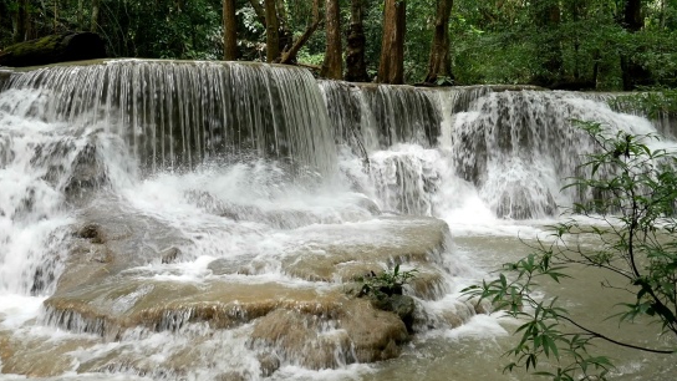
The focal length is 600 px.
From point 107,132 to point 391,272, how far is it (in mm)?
4802

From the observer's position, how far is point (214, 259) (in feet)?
19.1

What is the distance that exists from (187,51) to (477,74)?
7.86 metres

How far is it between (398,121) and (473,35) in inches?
239

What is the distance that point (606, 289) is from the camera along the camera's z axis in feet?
17.9

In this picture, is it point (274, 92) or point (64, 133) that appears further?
point (274, 92)

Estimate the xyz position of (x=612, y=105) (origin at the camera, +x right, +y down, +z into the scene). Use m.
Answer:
(4.94, -1.54, 10.95)

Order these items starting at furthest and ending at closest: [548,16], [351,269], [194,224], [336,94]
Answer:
1. [548,16]
2. [336,94]
3. [194,224]
4. [351,269]

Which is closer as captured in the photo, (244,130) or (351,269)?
(351,269)

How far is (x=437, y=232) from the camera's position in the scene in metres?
6.37

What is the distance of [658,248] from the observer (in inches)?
93.1

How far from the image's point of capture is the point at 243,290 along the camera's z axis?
15.2ft

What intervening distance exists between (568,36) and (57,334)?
12.3 metres

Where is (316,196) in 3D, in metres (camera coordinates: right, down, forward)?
(-0.32, 0.08, 8.91)

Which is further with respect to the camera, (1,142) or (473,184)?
(473,184)

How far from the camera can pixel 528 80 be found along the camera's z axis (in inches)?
576

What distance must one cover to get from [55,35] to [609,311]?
9.69m

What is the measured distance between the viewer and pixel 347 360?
155 inches

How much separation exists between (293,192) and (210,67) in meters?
2.22

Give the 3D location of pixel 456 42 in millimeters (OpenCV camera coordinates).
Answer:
(3097, -3889, 15885)

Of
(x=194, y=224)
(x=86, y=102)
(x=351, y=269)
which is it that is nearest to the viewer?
(x=351, y=269)

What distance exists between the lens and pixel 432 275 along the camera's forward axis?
509 cm

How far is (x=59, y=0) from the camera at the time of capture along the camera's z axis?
16.3 m
